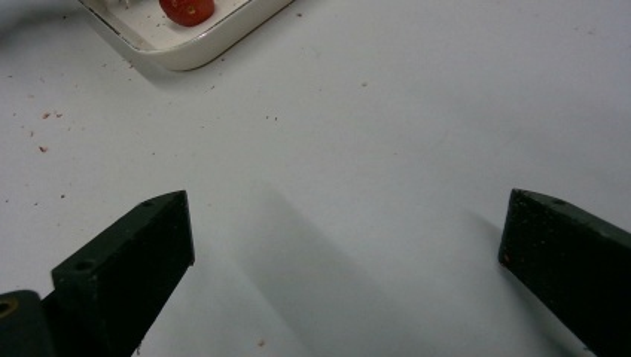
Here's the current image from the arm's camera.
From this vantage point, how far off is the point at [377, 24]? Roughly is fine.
17 centimeters

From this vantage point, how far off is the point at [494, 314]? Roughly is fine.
9 centimeters

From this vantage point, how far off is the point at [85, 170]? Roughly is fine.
15 centimeters

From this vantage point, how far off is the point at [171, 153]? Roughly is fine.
15 centimeters

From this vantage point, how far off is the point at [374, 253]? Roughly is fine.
11 centimeters

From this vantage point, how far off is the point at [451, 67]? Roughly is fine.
14 centimeters

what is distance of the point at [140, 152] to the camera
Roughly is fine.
15 centimeters

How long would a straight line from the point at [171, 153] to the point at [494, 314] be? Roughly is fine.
14 centimeters

